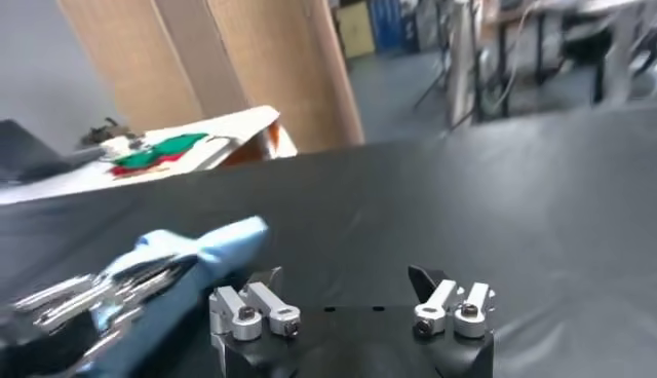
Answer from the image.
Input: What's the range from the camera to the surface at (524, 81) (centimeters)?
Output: 314.1 cm
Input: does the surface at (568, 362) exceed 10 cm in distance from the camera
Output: Yes
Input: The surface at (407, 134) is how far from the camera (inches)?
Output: 114.8 in
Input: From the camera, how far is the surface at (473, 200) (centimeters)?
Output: 40.1 cm
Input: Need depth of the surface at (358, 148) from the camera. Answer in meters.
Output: 0.636 m
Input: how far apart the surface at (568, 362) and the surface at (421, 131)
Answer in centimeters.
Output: 276.7 cm
